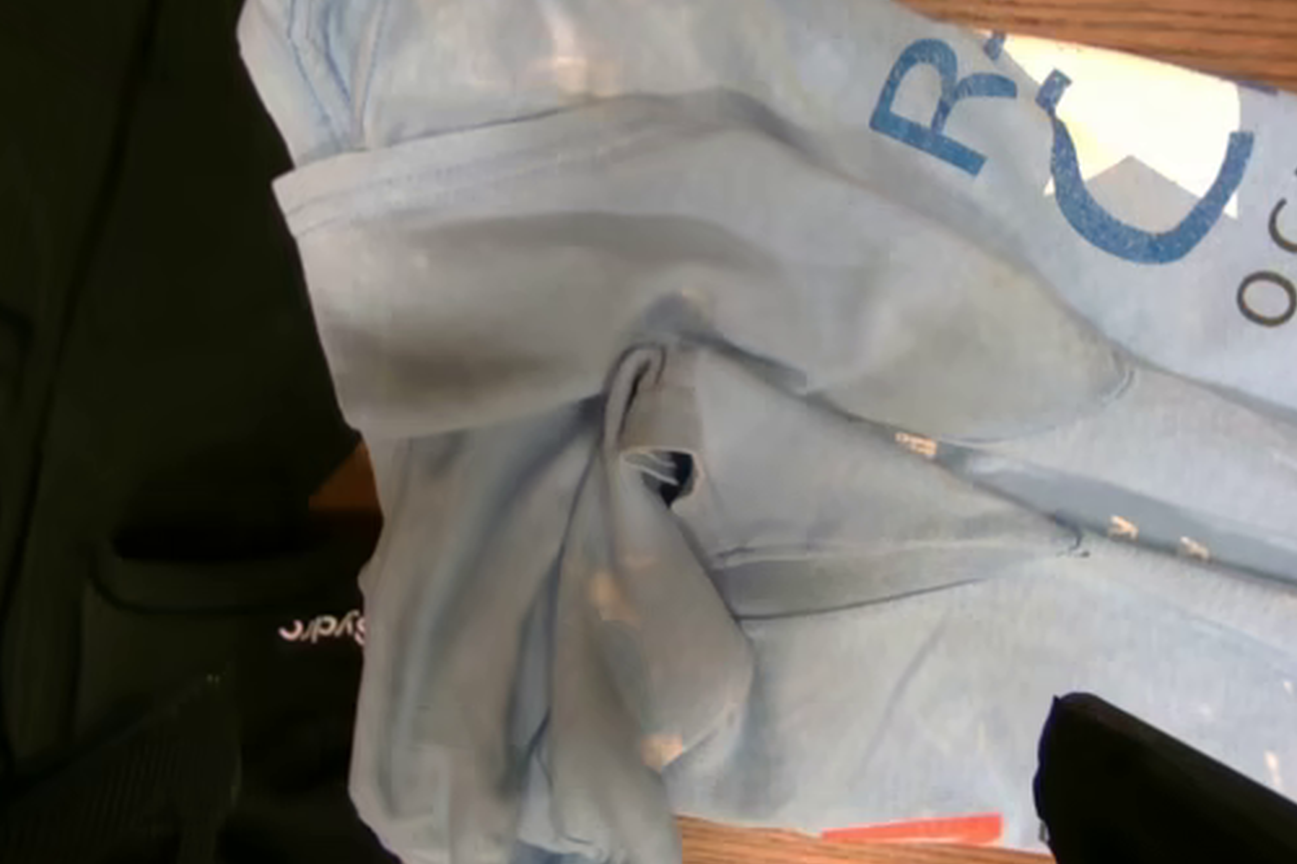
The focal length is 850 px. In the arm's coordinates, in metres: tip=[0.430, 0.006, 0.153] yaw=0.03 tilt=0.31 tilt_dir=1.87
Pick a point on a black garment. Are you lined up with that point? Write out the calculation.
Black garment: at (79, 432)
Where the gripper would land: (683, 470)
Gap right in the image ≈ -0.181 m
Gap up in the image ≈ 0.005 m
Image right, in the arm's axes = (cos(yaw), sin(yaw)) = (cos(0.03), sin(0.03)) = (1.000, 0.030)
Image up, in the arm's axes = (-sin(yaw), cos(yaw)) = (-0.030, 1.000)
Move = gap right × image right + gap up × image up = -0.181 × (1.000, 0.030) + 0.005 × (-0.030, 1.000) = (-0.181, 0.000) m
New position = tip + move = (0.430, 0.006) + (-0.181, 0.000) = (0.249, 0.006) m
Distance to move = √((-0.181)² + 0.000²) = 0.181 m
Lined up (within 0.02 m)? 0.181 ≥ 0.02, so no
